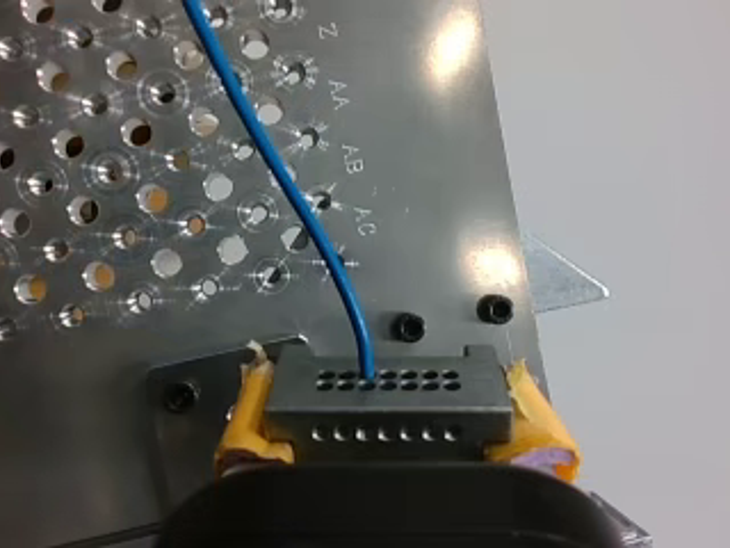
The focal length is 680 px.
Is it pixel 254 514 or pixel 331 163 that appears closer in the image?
pixel 254 514

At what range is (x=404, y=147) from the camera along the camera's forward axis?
0.221 meters

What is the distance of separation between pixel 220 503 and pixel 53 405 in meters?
0.148

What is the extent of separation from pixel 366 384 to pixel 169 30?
0.139 metres

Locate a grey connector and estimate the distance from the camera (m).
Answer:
[386, 393], 0.123 m

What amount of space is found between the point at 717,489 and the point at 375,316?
165mm

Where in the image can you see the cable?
(290,195)

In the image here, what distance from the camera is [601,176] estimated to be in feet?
0.834

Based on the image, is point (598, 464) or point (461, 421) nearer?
point (461, 421)

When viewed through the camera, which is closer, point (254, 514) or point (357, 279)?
point (254, 514)

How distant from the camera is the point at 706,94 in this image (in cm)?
25.8

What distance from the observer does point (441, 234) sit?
223 mm

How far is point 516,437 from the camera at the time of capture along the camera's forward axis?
0.120m

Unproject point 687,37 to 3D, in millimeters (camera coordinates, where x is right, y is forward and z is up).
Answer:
(119, 255, 87)

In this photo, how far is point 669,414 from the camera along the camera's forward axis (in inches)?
10.51

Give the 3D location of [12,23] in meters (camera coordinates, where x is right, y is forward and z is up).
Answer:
(-0.104, 0.207, 0.073)

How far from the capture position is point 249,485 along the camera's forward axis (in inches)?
3.37

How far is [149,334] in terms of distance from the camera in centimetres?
21.2

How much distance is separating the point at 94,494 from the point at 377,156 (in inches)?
5.38
